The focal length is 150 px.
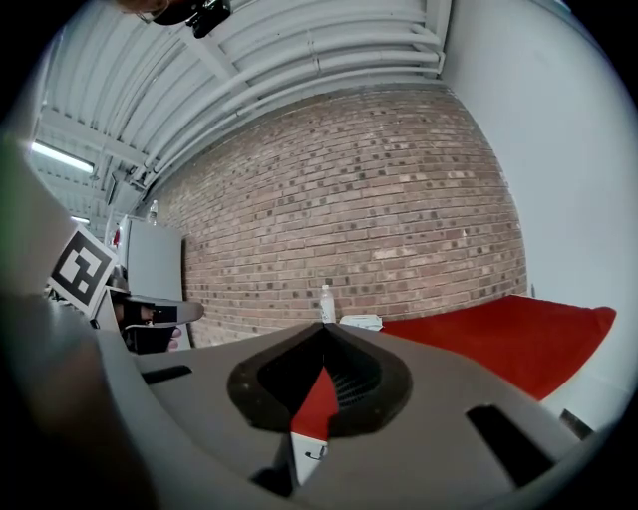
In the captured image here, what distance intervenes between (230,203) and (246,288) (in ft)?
2.215

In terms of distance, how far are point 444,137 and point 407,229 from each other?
75.4 centimetres

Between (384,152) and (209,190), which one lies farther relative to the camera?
(209,190)

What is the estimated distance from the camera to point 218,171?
1.142 meters

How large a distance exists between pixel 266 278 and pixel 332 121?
122.0cm

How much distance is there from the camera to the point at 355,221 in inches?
31.91

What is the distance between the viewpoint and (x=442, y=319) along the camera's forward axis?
0.565 meters

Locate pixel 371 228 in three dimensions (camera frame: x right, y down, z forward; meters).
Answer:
(0.251, -0.126, 0.787)

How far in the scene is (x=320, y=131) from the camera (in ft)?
3.023

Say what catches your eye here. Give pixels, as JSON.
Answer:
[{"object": "small dark handle", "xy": [309, 454]}]

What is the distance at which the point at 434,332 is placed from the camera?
47.0cm

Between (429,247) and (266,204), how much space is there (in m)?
1.026

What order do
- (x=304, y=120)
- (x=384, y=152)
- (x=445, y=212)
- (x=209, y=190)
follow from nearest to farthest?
(x=445, y=212) < (x=384, y=152) < (x=304, y=120) < (x=209, y=190)

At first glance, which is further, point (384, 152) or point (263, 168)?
point (263, 168)

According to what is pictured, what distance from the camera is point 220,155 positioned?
3.836 ft

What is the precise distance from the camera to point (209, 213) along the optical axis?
1109mm

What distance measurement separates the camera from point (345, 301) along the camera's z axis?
0.786 metres

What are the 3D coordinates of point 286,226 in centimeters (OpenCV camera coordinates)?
(-23.7, -15.7, 90.7)
